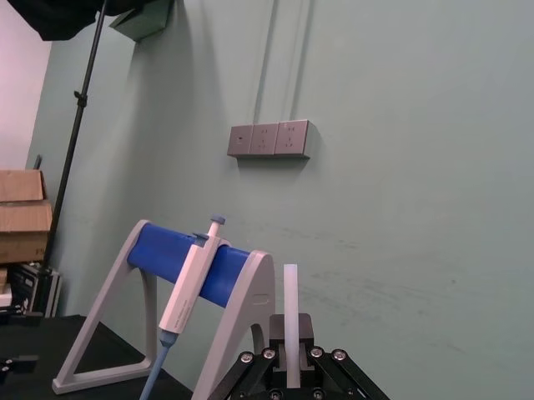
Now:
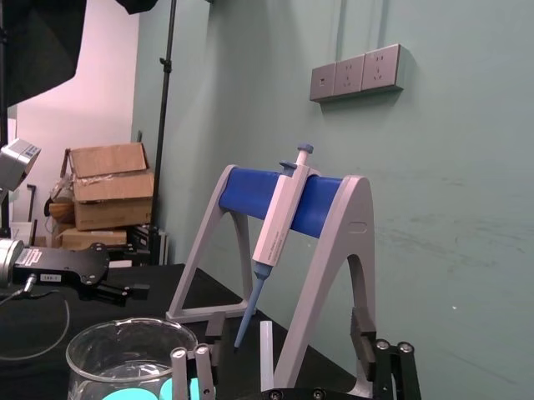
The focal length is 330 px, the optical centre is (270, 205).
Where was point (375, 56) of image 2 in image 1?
[288, 126]
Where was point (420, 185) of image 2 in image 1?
[321, 245]
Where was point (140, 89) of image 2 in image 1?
[45, 111]
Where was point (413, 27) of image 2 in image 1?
[319, 107]
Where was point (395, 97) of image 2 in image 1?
[303, 163]
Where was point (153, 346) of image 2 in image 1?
out of view
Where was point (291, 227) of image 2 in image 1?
[200, 294]
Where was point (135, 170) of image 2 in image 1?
[29, 200]
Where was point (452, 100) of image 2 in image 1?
[348, 174]
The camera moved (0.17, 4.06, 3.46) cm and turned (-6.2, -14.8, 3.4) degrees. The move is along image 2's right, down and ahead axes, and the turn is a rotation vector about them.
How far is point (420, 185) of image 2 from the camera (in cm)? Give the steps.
In image 1: (321, 245)
Lens distortion: small
With the camera's turn undone = (321, 245) rotated by (6.2, 14.8, -3.4) degrees = (415, 205)
Shift in y = 205 - 185 = 20 px
Pixels from centre = 205 - 205 = 0 px
Depth = (focal length * move down - pixels from centre * move ahead) / shift = (330 * 4.06 - 0 * 3.46) / 20 = (1339.8 - 0) / 20 = 1339.8 / 20 = 67.0 cm
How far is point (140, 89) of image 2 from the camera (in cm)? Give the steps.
In image 1: (45, 111)
Lens distortion: small
With the camera's turn undone = (45, 111) rotated by (6.2, 14.8, -3.4) degrees = (143, 96)
Shift in y = 96 - 89 = 7 px, too small to triangulate
Depth ≈ 241.9 cm
